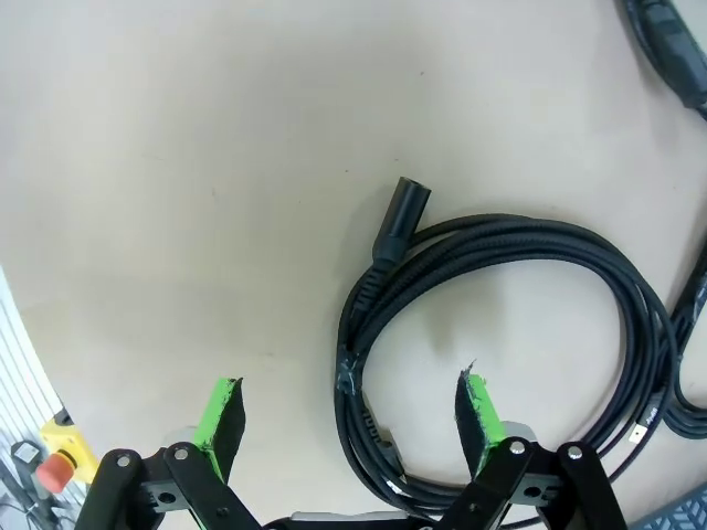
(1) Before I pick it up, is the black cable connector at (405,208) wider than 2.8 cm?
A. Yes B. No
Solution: B
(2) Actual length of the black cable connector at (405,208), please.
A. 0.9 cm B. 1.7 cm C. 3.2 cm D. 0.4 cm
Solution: C
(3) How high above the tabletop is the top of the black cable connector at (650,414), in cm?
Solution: 1.8 cm
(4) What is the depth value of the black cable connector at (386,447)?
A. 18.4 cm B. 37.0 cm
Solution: A
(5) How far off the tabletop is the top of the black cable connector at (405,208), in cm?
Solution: 1.7 cm
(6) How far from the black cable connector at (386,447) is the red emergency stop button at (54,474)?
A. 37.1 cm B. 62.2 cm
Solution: A
